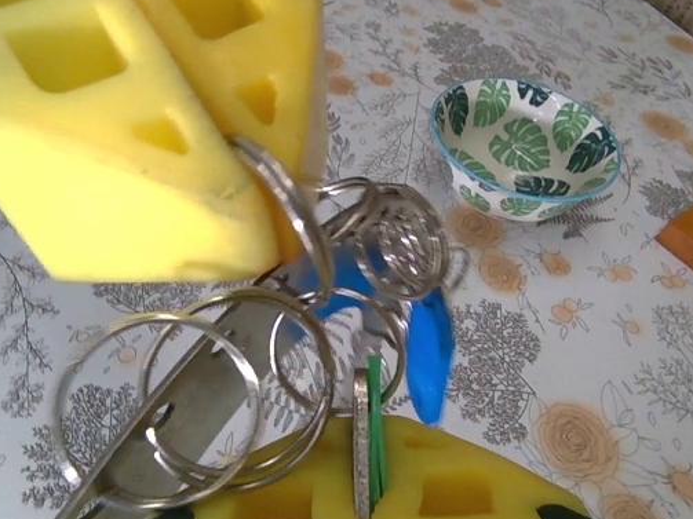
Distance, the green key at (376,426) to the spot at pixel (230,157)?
41 mm
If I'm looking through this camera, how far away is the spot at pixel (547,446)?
264 mm
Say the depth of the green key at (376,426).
75 mm
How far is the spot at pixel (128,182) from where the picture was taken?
56 mm
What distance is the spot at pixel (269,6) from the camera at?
69 mm
